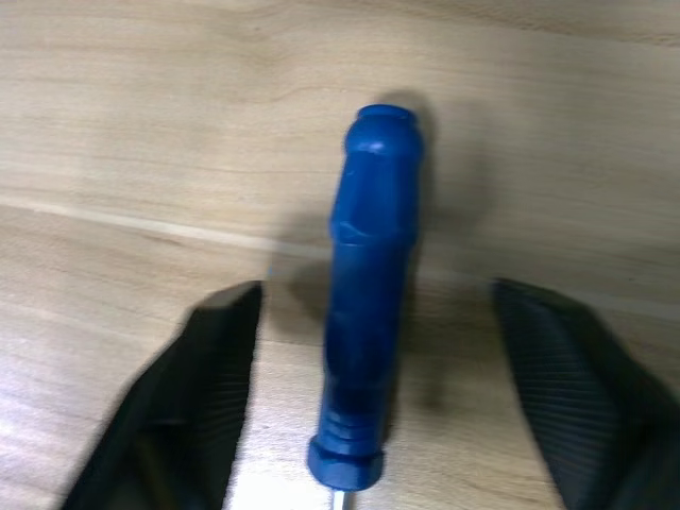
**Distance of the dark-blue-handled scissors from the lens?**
This photo doesn't show any dark-blue-handled scissors.

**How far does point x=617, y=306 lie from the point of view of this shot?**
Depth: 0.099 metres.

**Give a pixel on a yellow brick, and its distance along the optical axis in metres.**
I don't see the yellow brick anywhere in the frame.

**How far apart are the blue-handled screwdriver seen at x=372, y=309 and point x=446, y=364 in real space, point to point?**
Around 0.025 metres, point to point.

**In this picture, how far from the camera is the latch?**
There isn't a latch in this view.

